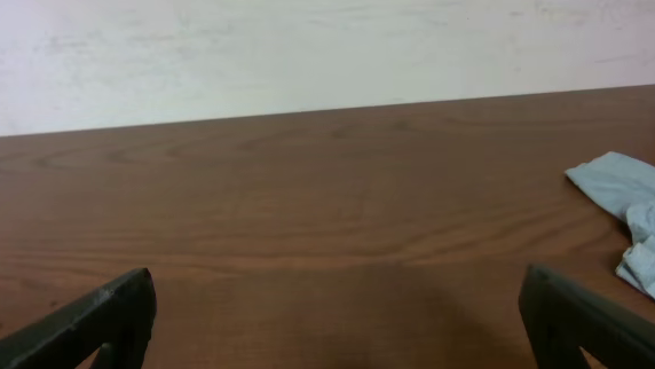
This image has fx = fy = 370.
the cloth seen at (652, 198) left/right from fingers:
30.1 cm right
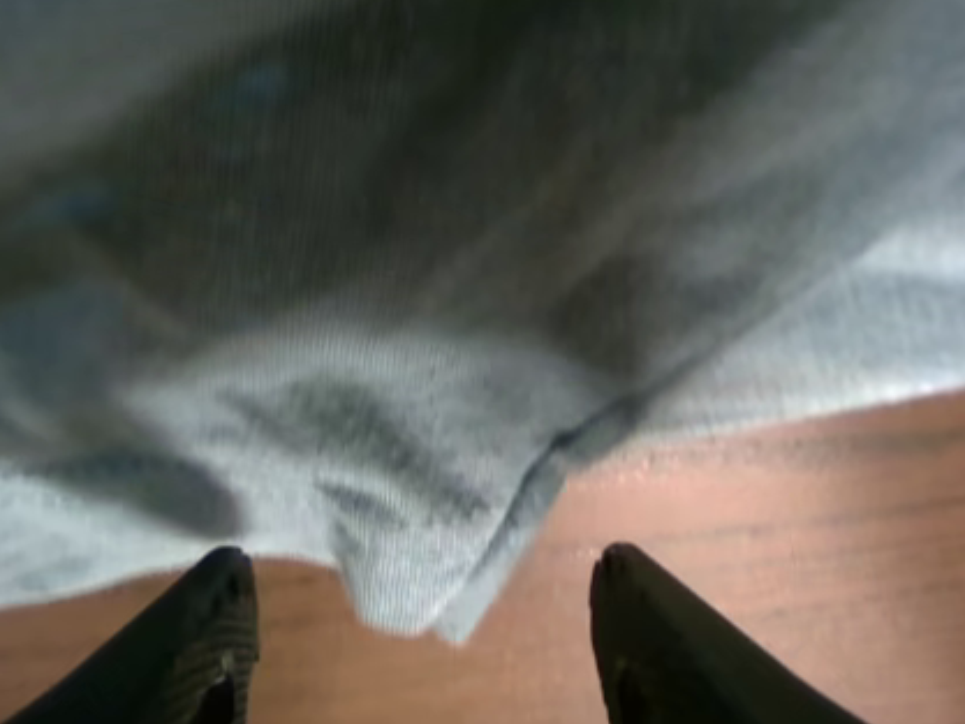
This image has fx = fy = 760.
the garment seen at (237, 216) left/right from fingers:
1.6 cm left
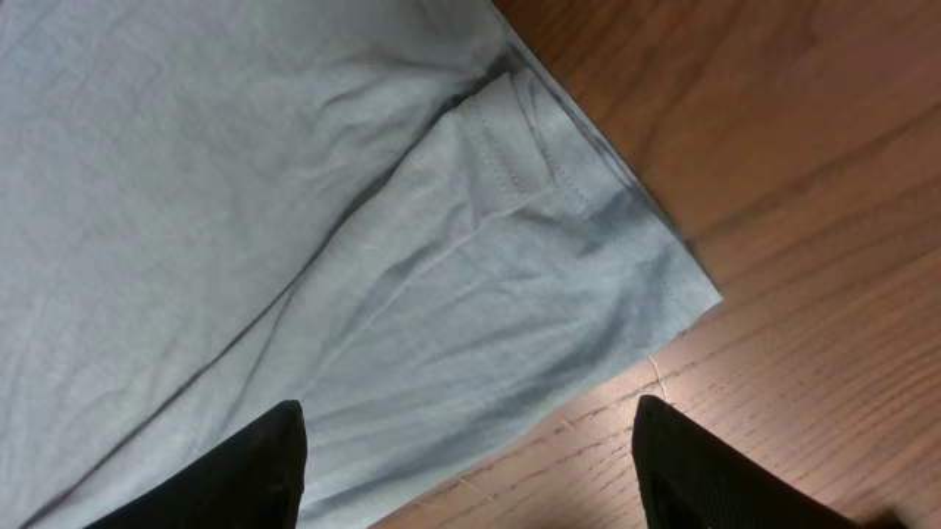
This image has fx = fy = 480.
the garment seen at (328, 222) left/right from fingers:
6.3 cm left
